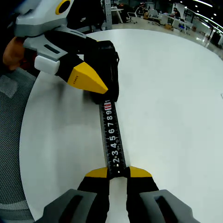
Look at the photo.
What's the distance from my viewpoint to pixel (167, 42)?
Answer: 27.9 centimeters.
What's the distance from my viewpoint to the case located at (105, 70)?
Answer: 12.0 centimeters.
What's the distance from my viewpoint to pixel (179, 136)?
Answer: 12.6 centimeters.
What's the distance from my viewpoint to pixel (44, 109)?
Answer: 17.4 centimeters.
What's the distance from my viewpoint to pixel (183, 156)?
Answer: 11.1 centimeters.
